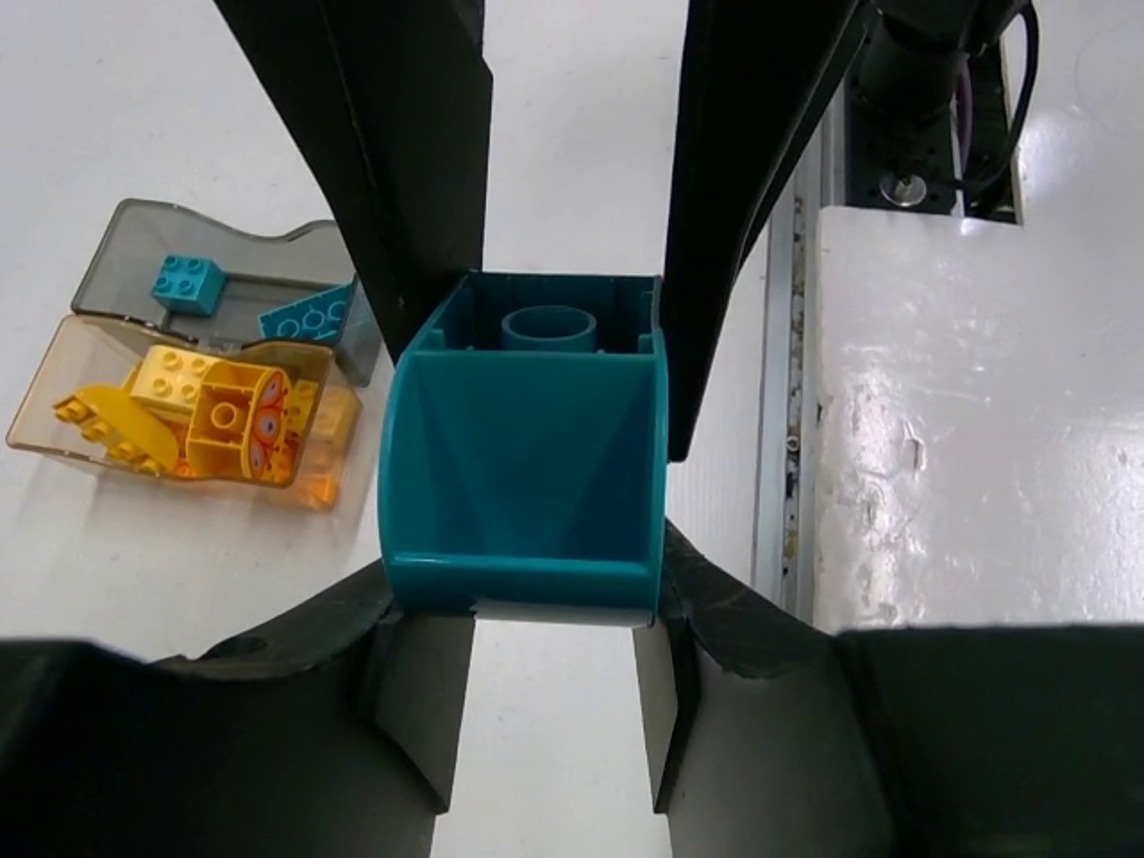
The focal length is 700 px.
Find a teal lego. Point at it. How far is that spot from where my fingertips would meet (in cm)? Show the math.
Where the fingertips would meet: at (549, 515), depth ≈ 14.9 cm
Teal lego: at (522, 483), depth ≈ 9.1 cm
Ahead = object depth - fingertip depth = 9.1 - 14.9 = -5.8 cm
Right of the fingertips ≈ -0.1 cm
Down from the fingertips ≈ -1.0 cm
Distance = √(ahead² + right² + down²) = √((-5.8)² + (-0.1)² + (-1.0)²) = 5.9 cm
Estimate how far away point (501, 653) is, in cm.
37.5
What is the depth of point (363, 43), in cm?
7.9
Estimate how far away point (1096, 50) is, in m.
0.511
